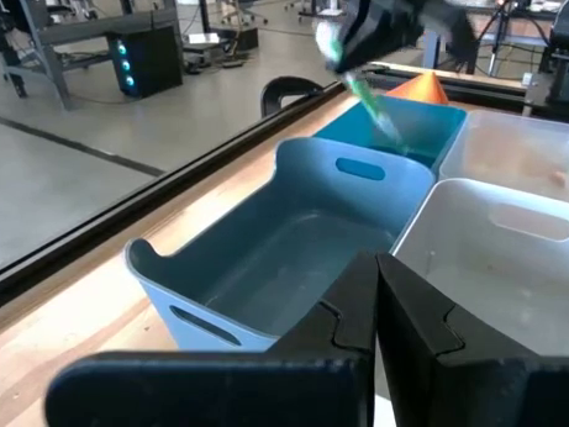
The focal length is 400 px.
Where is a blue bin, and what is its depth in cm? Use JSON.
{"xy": [233, 289], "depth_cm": 30.9}
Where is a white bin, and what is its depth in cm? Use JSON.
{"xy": [536, 259], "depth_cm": 30.0}
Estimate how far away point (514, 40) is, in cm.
155.5
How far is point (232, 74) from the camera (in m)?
3.80
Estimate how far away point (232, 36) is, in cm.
434.6
